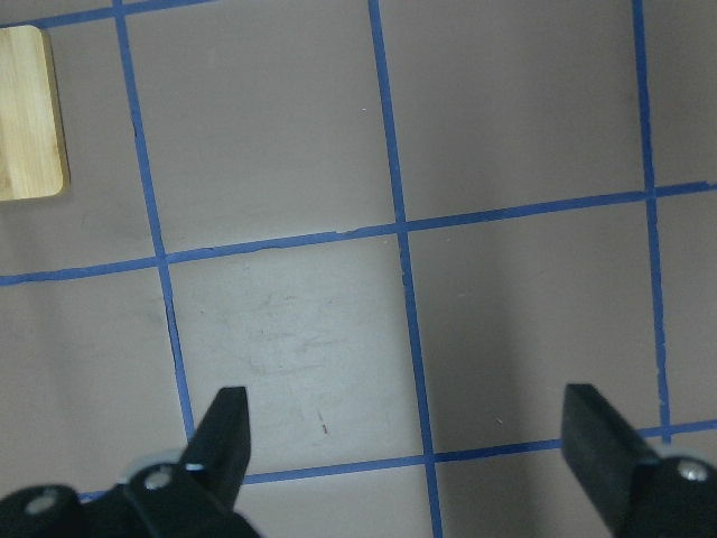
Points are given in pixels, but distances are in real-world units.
Work out how far the point at (514, 271) is from the point at (199, 372).
Answer: 32.7 cm
How far does the camera sit from the point at (398, 361)?
Answer: 52.1 cm
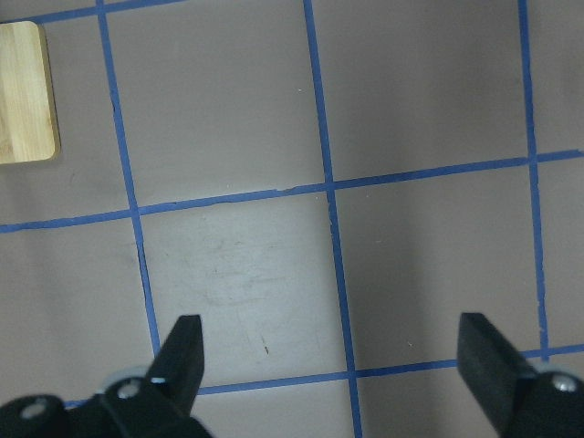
Work out how far the point at (180, 190) is from the point at (238, 316).
Answer: 16.9 cm
How far does the camera sit from the point at (180, 190)?
Answer: 50.9 cm
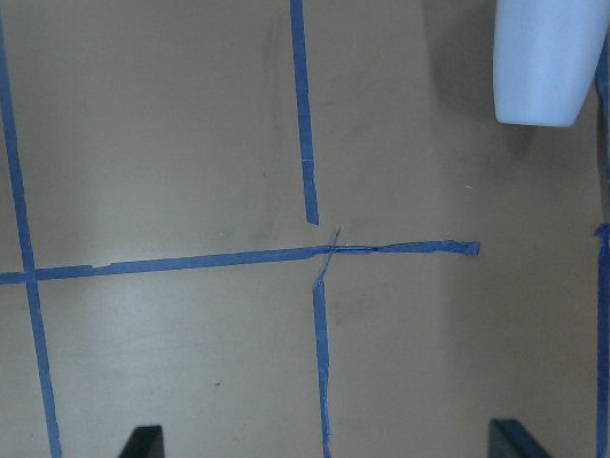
Work out how far the point at (165, 440) is from the point at (587, 318).
Answer: 37.9 cm
How far does the camera sit from the point at (59, 167)?
Answer: 43.8 cm
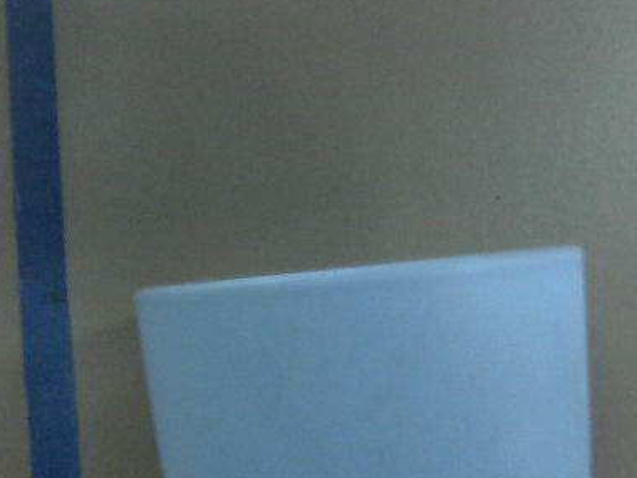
Work out how far the point at (77, 227) is from the point at (253, 20).
Answer: 6.4 cm
How far does the camera sit from the point at (77, 227)?
Answer: 17.6 cm
